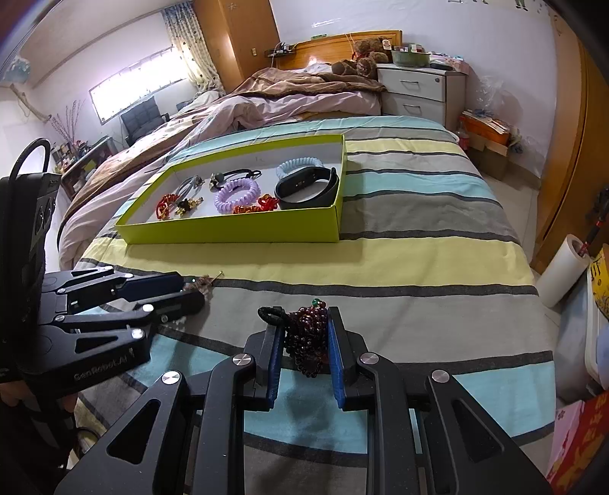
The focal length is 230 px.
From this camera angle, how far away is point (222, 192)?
255 mm

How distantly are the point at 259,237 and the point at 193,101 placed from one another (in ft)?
9.831

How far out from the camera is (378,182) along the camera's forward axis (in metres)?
0.224

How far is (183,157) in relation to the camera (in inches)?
17.55

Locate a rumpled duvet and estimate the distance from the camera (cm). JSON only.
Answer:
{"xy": [266, 103], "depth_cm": 86.2}

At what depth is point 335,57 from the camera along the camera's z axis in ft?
4.571

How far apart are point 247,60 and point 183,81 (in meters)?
0.967

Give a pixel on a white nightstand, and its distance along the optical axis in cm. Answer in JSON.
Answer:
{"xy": [415, 95], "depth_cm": 87.8}

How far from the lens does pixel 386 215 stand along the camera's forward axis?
188 millimetres

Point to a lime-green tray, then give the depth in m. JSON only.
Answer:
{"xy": [229, 229], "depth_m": 0.189}

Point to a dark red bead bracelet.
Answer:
(308, 338)

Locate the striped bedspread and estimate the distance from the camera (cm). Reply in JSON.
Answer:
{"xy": [419, 247], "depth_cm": 16.0}

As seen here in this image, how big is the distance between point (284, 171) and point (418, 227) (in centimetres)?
16.4

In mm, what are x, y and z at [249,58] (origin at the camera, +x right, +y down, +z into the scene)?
(-547, -2012, 1717)

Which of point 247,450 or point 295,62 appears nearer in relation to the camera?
point 247,450

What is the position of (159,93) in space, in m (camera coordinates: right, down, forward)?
(-1.728, -1.956, 1.913)

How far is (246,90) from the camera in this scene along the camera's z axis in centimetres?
175.2

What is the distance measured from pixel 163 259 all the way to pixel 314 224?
0.162 meters

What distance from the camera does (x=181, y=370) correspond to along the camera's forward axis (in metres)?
0.128

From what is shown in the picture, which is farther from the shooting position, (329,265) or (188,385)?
(329,265)

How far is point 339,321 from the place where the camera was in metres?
0.106
